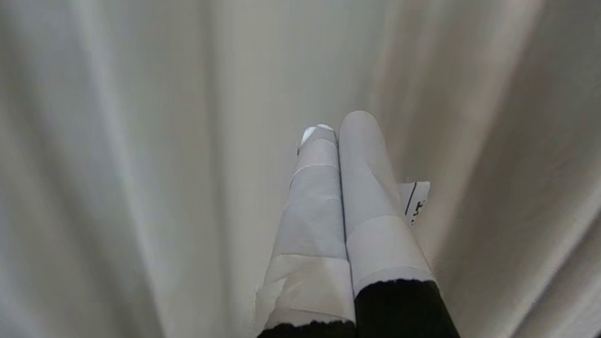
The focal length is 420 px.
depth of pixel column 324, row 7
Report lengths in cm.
That's 33.6 cm.
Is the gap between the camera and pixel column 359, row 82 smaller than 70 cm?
Yes.
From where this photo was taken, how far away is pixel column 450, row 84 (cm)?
I'd say 36.0 cm.
